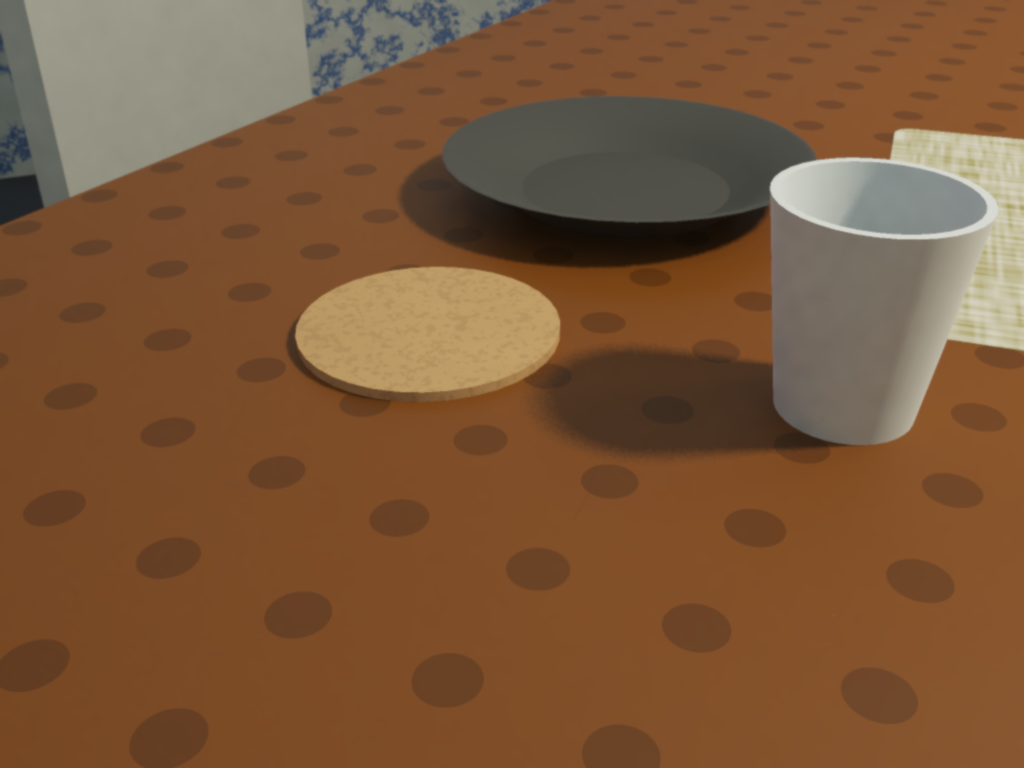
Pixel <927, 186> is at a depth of 355 mm.
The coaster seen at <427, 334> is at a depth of 413 mm.
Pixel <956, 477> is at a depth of 339 mm.
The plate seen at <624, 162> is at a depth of 576 mm.
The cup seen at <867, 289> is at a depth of 318 mm.
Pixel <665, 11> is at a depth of 902 mm.
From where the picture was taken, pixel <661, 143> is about 591 mm away.
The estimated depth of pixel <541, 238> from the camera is 501 mm.
